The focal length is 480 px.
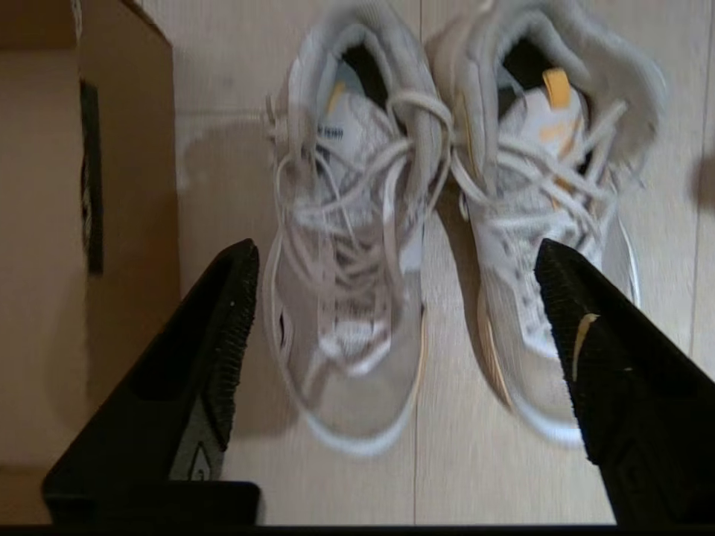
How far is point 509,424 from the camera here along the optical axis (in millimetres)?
386

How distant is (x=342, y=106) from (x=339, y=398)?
22.4cm

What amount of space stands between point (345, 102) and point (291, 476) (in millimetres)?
297

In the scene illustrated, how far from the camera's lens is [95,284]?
0.275m

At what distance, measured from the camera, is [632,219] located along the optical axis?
366mm

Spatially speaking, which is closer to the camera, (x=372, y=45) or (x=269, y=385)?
(x=372, y=45)

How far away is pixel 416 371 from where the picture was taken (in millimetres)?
385

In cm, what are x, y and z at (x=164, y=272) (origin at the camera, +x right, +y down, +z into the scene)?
(-14.6, 0.3, 36.4)

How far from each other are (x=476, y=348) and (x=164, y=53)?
329 millimetres

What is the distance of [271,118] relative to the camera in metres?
0.370

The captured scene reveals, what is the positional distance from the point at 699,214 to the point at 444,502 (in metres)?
0.304

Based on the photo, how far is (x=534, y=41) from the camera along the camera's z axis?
327mm

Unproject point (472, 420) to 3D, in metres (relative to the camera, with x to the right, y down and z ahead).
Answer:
(0.093, 0.123, 0.387)

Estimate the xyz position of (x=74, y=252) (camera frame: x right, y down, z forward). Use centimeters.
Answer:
(-22.8, -1.2, 38.4)

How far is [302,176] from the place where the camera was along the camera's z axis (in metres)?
0.310

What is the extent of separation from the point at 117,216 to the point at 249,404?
18.2cm

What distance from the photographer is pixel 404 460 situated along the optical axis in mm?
392

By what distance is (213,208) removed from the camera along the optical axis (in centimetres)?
38.1

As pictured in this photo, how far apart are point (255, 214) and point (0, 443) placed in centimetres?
29.0

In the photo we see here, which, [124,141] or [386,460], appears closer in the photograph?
[124,141]
